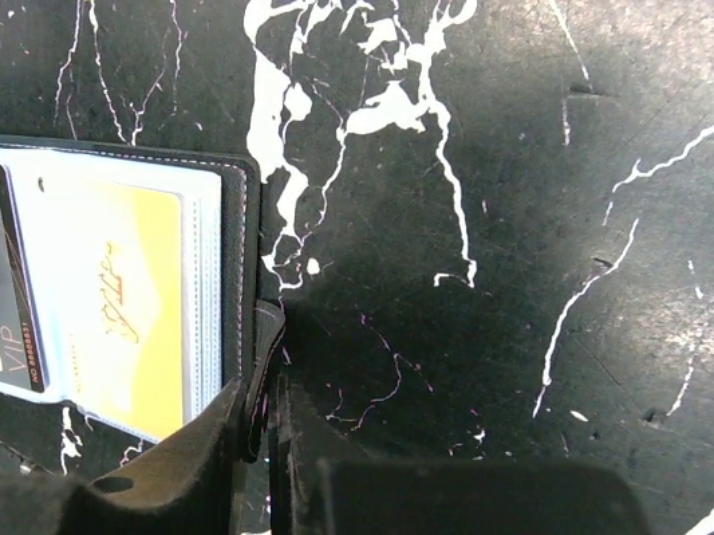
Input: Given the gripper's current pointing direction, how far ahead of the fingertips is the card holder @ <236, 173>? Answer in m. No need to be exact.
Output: Looks like 0.05 meters.
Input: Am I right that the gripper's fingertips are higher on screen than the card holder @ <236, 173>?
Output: No.
